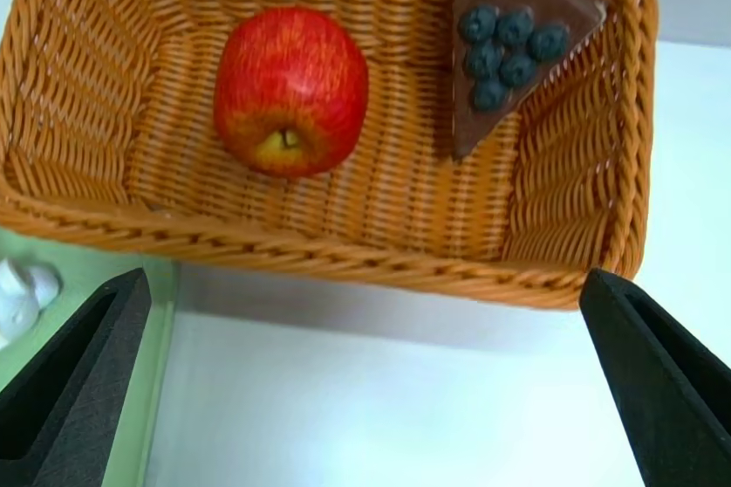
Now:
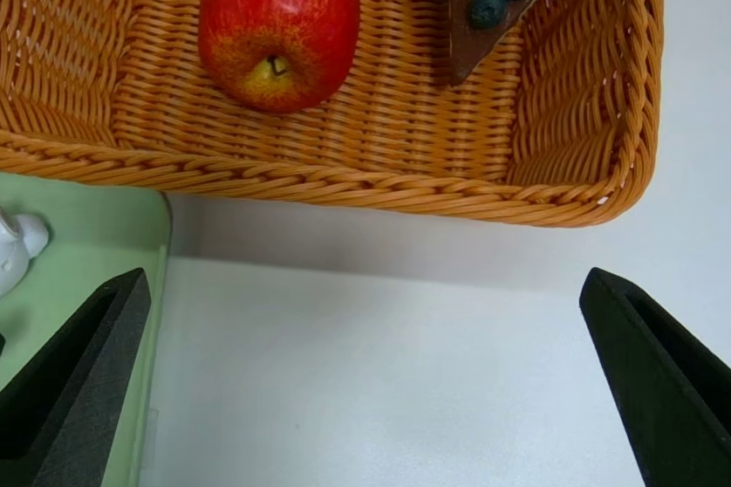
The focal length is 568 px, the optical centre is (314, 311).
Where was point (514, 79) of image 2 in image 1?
[512, 153]
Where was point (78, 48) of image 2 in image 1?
[96, 109]
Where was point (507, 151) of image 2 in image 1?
[504, 222]
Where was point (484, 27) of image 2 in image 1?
[485, 109]
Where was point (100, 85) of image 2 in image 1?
[115, 144]
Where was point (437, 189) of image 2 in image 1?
[438, 270]
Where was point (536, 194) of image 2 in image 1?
[531, 278]
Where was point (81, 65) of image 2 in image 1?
[99, 126]
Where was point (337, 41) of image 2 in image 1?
[346, 120]
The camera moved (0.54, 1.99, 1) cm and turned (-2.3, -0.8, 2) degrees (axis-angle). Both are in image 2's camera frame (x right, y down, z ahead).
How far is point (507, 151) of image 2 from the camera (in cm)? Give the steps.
Same point in image 1: (504, 222)
Lens distortion: small
Without the rotation = (504, 222) rotated by (2.3, 0.8, -2) degrees = (511, 191)
Parallax in y = 191 - 151 = 40 px
Pixels from centre = 191 - 311 = -120 px
Depth = (focal length * move down - pixels from centre * move ahead) / parallax = (568 * 1.99 - (-120) * 1) / 40 = (1130.32 - (-120)) / 40 = 1250.32 / 40 = 31.3 cm
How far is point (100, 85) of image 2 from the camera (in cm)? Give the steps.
Same point in image 1: (115, 144)
Lens distortion: small
Without the rotation = (115, 144) rotated by (2.3, 0.8, -2) degrees = (115, 127)
Parallax in y = 127 - 85 = 42 px
Pixels from centre = 127 - 311 = -184 px
Depth = (focal length * move down - pixels from centre * move ahead) / parallax = (568 * 1.99 - (-184) * 1) / 42 = (1130.32 - (-184)) / 42 = 1314.32 / 42 = 31.3 cm
